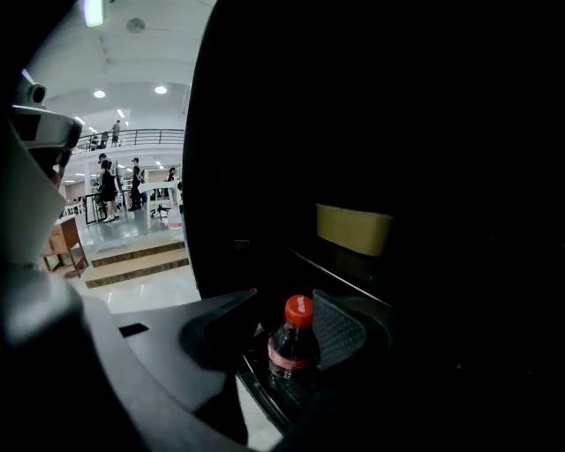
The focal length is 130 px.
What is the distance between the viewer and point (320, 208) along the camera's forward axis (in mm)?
166

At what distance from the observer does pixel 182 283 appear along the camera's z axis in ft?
3.739

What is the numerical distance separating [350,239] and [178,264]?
1.938 metres

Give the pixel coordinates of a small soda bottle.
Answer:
(291, 349)

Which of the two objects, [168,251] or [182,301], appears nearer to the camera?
[182,301]

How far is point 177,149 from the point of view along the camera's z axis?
4712 millimetres

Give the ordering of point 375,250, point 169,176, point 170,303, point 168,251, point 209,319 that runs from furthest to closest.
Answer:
point 169,176, point 168,251, point 170,303, point 375,250, point 209,319

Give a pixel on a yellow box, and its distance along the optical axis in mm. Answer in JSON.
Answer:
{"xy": [354, 228], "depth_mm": 130}

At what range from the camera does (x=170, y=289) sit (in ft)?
3.380

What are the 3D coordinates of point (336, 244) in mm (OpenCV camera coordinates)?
(62, 22, 152)

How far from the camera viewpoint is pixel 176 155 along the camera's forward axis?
15.609 feet

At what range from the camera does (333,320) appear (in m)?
0.064

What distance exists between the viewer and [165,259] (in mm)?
1335

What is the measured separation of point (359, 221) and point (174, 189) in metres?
2.662

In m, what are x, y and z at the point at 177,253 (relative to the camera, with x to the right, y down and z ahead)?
(-1.447, 0.383, 1.511)

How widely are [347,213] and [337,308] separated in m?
0.101

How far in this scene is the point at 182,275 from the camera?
1.256 metres
